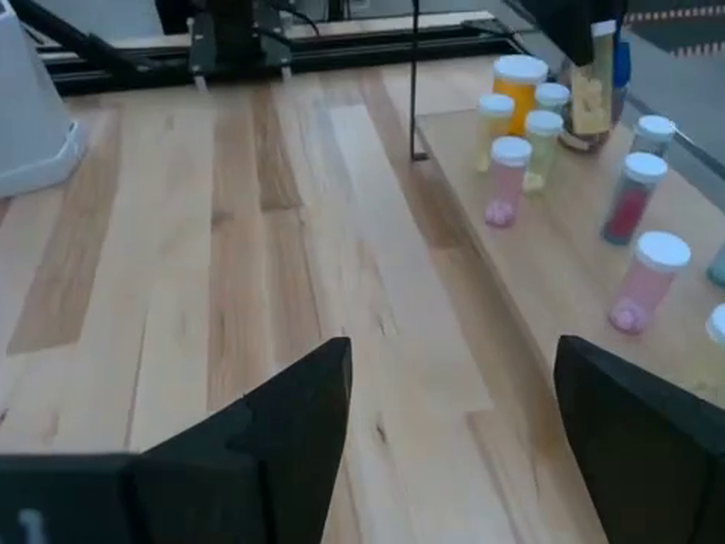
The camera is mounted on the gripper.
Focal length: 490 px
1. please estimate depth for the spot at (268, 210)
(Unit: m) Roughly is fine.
0.46m
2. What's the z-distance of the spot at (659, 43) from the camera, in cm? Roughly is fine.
302cm
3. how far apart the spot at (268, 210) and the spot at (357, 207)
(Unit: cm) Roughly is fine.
8cm
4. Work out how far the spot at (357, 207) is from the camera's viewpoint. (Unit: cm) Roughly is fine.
45cm
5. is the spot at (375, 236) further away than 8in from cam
yes
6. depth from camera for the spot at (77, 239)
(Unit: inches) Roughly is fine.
17in
